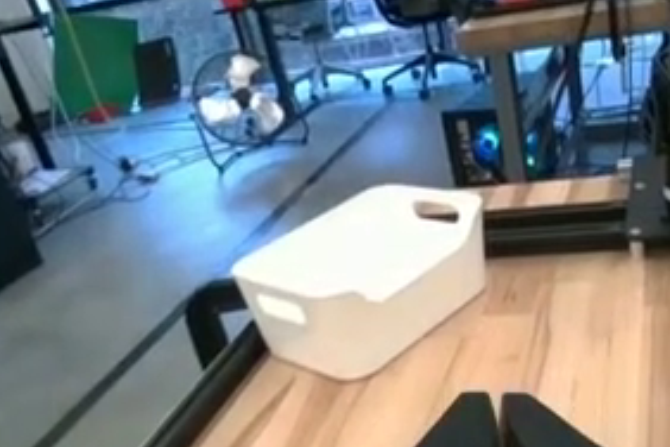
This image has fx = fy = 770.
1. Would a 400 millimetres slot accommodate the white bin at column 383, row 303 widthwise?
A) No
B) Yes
B) Yes
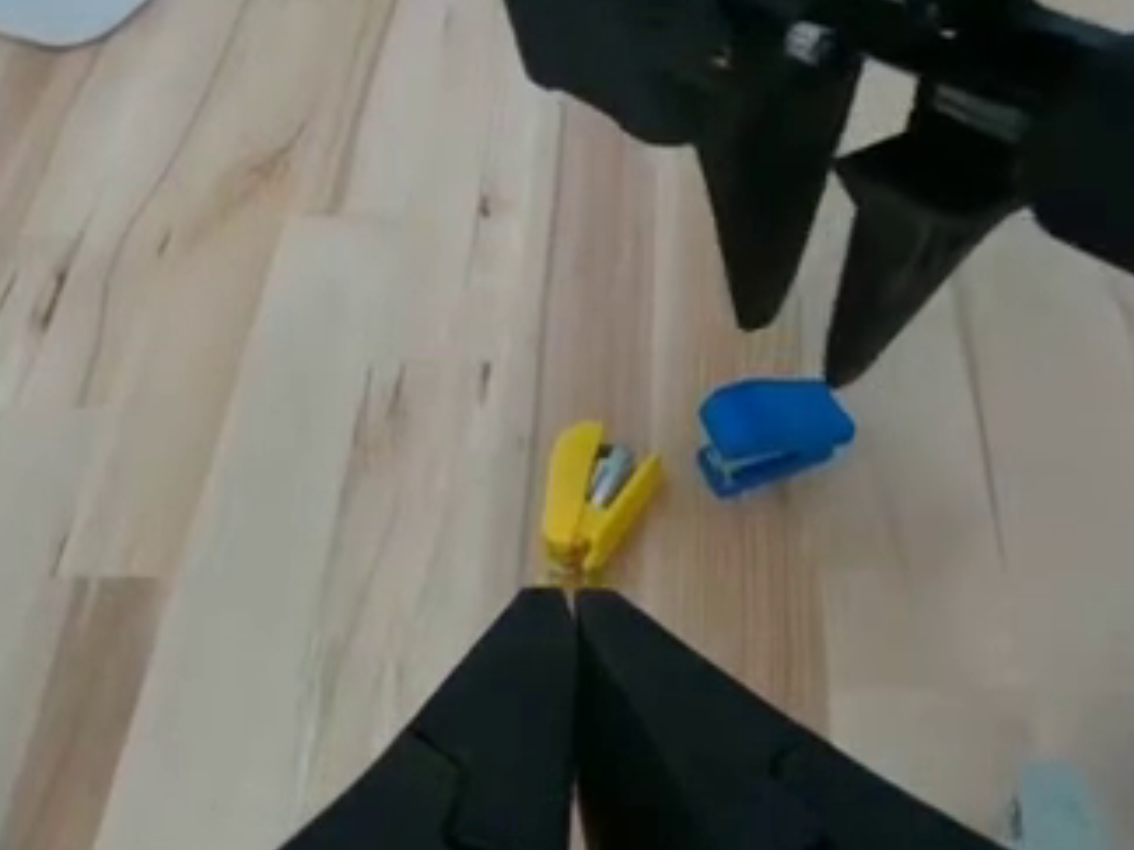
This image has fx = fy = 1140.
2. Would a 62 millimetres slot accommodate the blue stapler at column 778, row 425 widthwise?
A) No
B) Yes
B) Yes
